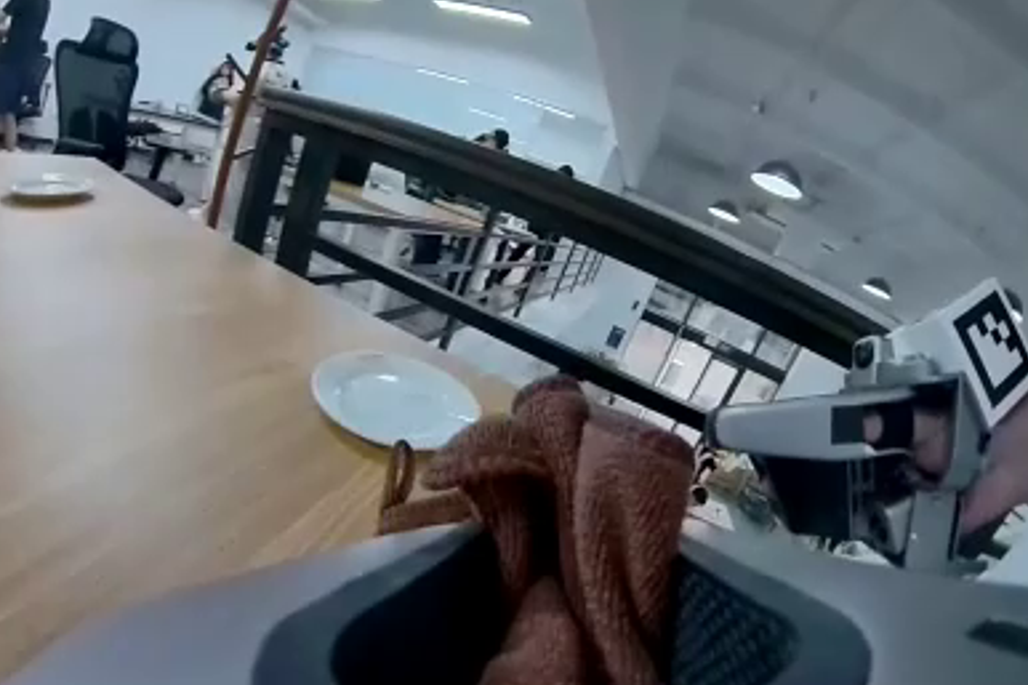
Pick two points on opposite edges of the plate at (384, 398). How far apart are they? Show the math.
Actual size ≈ 14.6 cm
Opposite edges: (313, 388), (477, 412)
Apparent size = √((477 - 313)² + (412 - 388)²) = 166 px
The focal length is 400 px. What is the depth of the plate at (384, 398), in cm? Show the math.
Distance from the camera = focal length · actual size / apparent size = 400 · 14.6 / 166 = 35.2 cm
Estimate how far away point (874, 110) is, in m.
3.06
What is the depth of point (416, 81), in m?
4.45
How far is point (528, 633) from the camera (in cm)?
8.5
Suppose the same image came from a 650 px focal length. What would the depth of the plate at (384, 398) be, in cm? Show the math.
Distance from the camera = focal length · actual size / apparent size = 650 · 14.6 / 166 = 57.2 cm
